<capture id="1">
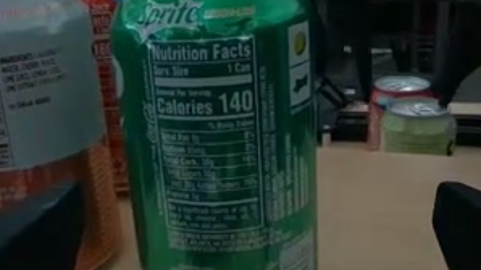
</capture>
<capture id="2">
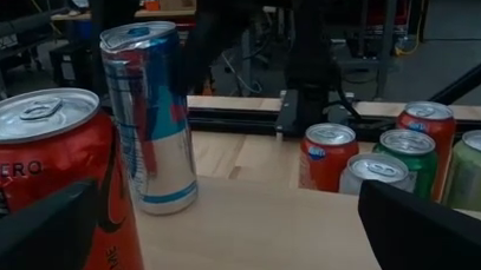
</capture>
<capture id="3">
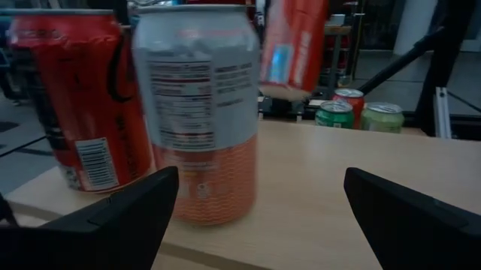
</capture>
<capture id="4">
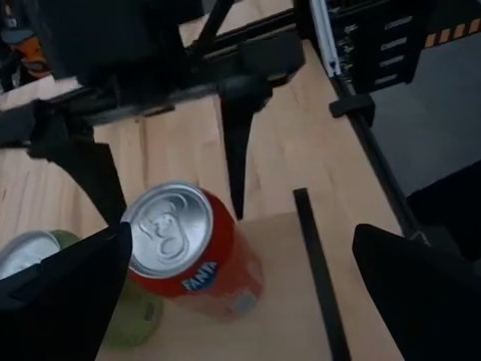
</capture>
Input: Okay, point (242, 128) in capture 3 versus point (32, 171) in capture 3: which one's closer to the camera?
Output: Going with point (242, 128) in capture 3.
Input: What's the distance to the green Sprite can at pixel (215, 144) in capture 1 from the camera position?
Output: Roughly 148 millimeters from the viewpoint.
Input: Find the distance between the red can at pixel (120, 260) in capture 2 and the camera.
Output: The depth is 179 millimeters.
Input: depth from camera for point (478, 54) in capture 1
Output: About 381 millimeters.
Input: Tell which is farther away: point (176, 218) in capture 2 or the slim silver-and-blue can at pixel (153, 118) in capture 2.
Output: Farther: point (176, 218) in capture 2
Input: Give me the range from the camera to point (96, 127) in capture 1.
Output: I'd estimate 208 millimeters.
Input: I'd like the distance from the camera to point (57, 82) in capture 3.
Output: Close to 137 millimeters.
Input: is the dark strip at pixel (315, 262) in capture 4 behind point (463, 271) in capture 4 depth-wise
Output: Yes
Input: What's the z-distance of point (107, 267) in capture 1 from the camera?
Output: Point (107, 267) in capture 1 sits about 232 millimeters away.
